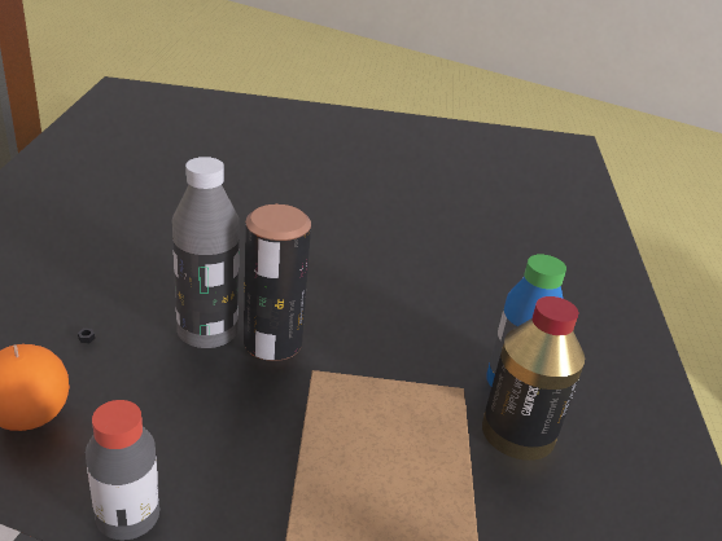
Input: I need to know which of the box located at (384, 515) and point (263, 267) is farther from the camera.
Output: point (263, 267)
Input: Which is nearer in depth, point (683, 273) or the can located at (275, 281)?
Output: can located at (275, 281)
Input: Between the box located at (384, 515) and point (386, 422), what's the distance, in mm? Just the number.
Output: 85
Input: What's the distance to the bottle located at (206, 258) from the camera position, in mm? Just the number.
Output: 613
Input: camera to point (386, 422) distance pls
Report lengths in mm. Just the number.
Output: 572
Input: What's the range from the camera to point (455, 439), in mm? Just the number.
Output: 566
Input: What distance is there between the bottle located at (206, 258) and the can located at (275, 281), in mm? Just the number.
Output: 61
